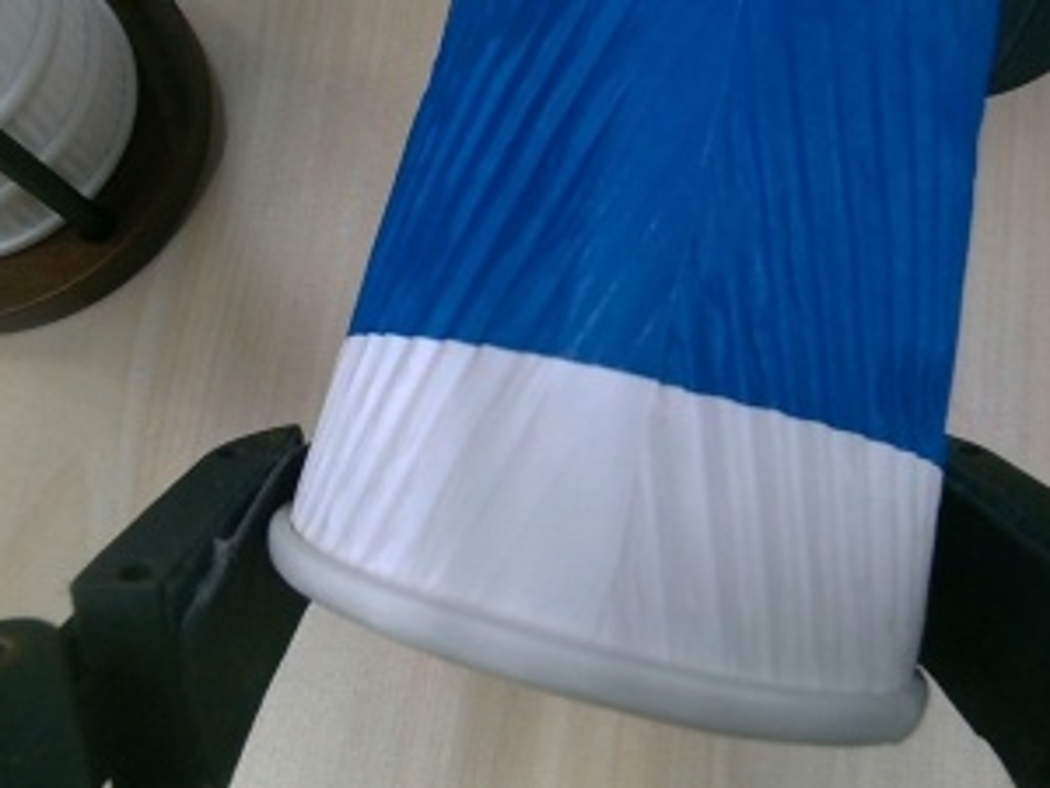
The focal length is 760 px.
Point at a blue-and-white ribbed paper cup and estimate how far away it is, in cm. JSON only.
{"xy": [666, 330], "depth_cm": 5.8}
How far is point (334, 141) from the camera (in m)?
0.19
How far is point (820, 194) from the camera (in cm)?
6.1
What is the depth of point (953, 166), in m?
0.06
